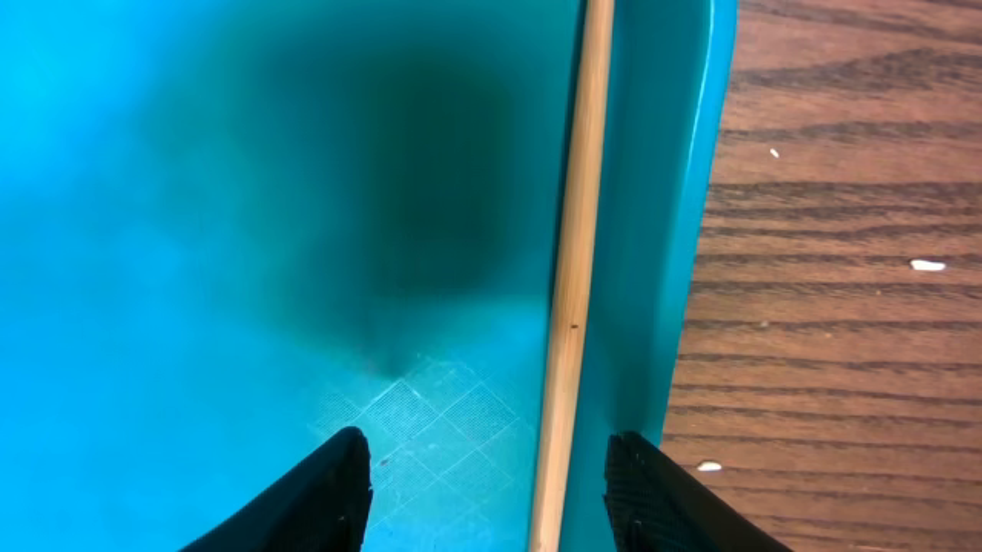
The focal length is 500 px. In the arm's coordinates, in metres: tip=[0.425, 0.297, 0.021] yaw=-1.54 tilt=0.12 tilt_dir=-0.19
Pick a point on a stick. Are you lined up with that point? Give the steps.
Stick: at (574, 262)
Where the gripper would land: (484, 401)
Gap right in the image ≈ 0.018 m
Gap up in the image ≈ 0.034 m
Image right, in the arm's axes = (cos(yaw), sin(yaw)) = (cos(-1.54), sin(-1.54)) = (0.031, -1.000)
Image up, in the arm's axes = (-sin(yaw), cos(yaw)) = (1.000, 0.031)
Move = gap right * image right + gap up * image up = 0.018 * (0.031, -1.000) + 0.034 * (1.000, 0.031) = (0.035, -0.017) m
Target = tip + move = (0.425, 0.297) + (0.035, -0.017) = (0.460, 0.280) m
Length of the move = sqrt(0.035^2 + (-0.017)^2) = 0.039 m
Lined up (within 0.02 m)? 0.039 >= 0.02, so no
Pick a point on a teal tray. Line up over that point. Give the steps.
Teal tray: at (284, 160)
Where the gripper would land: (484, 401)
Gap right in the image ≈ -0.038 m
Gap up in the image ≈ 0.054 m
Image right, in the arm's axes = (cos(yaw), sin(yaw)) = (cos(-1.54), sin(-1.54)) = (0.031, -1.000)
Image up, in the arm's axes = (-sin(yaw), cos(yaw)) = (1.000, 0.031)
Move = gap right * image right + gap up * image up = -0.038 * (0.031, -1.000) + 0.054 * (1.000, 0.031) = (0.053, 0.040) m
Target = tip + move = (0.425, 0.297) + (0.053, 0.040) = (0.478, 0.337) m
Length of the move = sqrt(0.053^2 + 0.040^2) = 0.066 m
Lined up already (within 0.02 m)? 0.066 >= 0.02, so no
